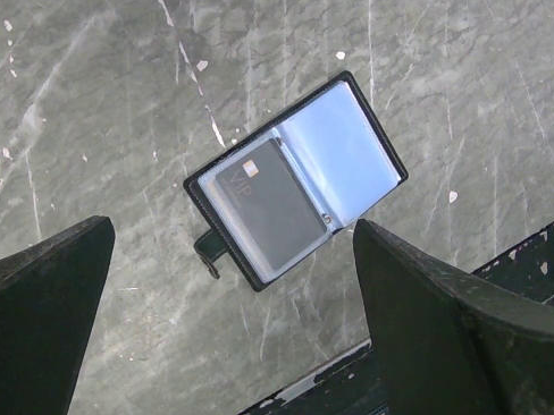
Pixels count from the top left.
Project the fingertip-to-dark grey card seen at x=267, y=196 vector onto the approach axis: how long is it? Use a full sentence.
To be level with the dark grey card seen at x=267, y=196, the gripper must still advance 0.118 m.
How far should you strafe to line up with the dark grey card seen at x=267, y=196? Use a full sentence.
With respect to the gripper tips, the lateral displacement of the dark grey card seen at x=267, y=196 is 0.010 m right.
